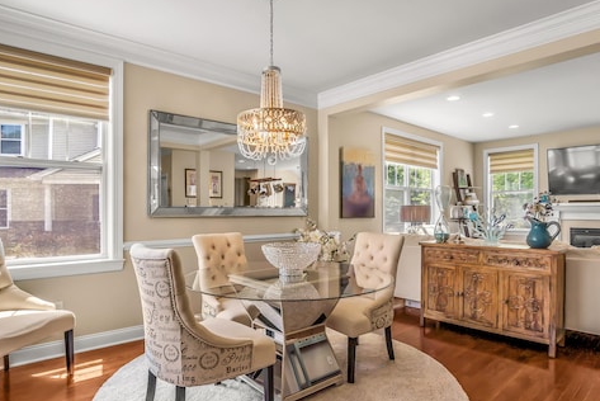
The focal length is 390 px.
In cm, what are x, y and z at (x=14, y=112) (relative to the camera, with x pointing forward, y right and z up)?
(302, -223, 69)

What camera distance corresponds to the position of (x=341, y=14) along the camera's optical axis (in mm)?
2952

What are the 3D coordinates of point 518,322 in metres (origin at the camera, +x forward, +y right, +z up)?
(3.31, 1.87, -1.05)

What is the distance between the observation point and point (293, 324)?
237cm

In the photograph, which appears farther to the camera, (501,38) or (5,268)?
(501,38)

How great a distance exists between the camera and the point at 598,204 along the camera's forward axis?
6670 mm

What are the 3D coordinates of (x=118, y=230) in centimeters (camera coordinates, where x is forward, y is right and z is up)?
(336, -159, -26)

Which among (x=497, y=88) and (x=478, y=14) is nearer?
(x=478, y=14)

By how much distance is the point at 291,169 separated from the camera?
4669mm

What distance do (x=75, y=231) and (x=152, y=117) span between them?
3.97 ft

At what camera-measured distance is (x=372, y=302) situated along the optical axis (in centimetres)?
284

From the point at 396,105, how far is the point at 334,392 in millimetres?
4020

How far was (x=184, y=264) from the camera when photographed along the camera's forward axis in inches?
148

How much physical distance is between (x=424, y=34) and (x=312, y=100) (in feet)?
6.17

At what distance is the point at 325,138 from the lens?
16.2ft

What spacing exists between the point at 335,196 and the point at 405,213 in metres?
1.09

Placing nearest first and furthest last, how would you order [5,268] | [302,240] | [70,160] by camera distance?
[5,268], [70,160], [302,240]

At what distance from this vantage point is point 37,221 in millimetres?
3100

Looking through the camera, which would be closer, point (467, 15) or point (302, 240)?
point (467, 15)

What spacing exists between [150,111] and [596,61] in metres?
4.36

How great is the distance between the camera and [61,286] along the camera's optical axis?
3076 mm

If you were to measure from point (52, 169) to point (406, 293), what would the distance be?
3736mm

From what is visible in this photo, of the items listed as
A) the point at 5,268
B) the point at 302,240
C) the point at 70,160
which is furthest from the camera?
the point at 302,240
